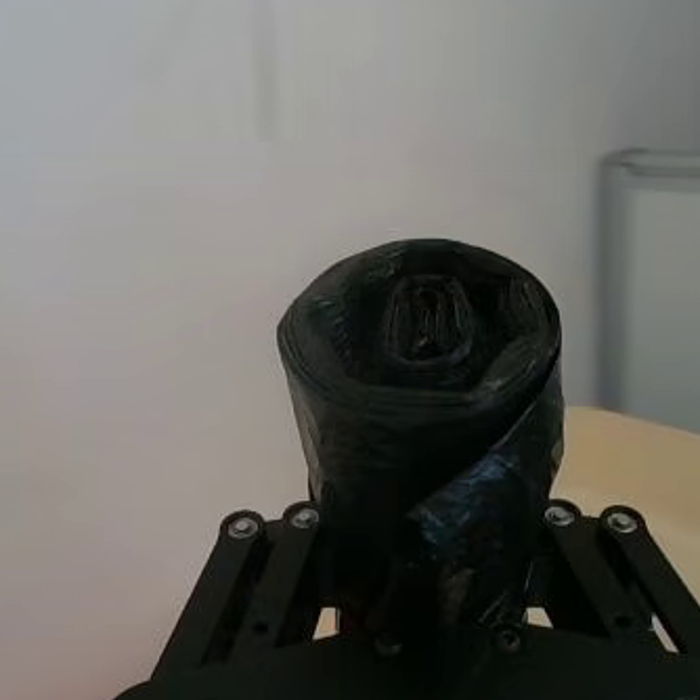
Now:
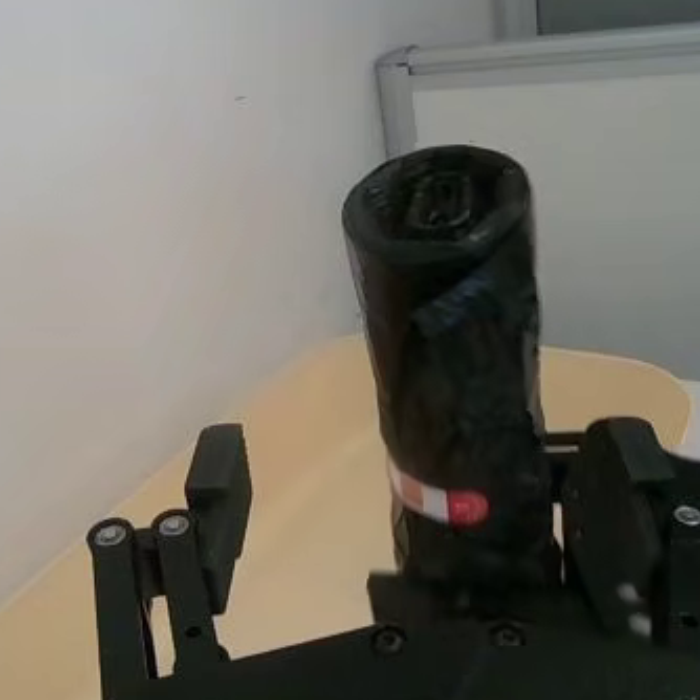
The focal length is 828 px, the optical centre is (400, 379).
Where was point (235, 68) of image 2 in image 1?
[484, 166]
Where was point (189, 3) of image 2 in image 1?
[456, 113]
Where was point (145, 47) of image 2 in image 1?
[417, 149]
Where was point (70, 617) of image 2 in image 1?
hidden
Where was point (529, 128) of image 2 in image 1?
out of view
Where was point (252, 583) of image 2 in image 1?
hidden
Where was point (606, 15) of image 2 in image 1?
out of view
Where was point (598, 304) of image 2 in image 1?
out of view
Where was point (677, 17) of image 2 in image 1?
out of view
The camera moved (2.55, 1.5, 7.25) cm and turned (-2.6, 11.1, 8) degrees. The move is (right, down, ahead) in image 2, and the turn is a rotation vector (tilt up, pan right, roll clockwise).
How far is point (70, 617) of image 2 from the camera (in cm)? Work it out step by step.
In image 1: hidden, so can't triangulate
Depth by eye ≈ 42.7 cm
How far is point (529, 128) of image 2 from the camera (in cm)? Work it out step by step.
In image 1: out of view, so can't triangulate
Depth by eye ≈ 62.9 cm
